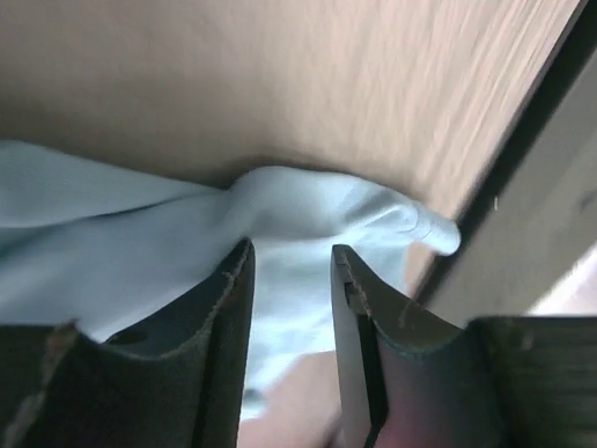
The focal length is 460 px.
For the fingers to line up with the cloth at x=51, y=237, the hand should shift 0.065 m to the left.
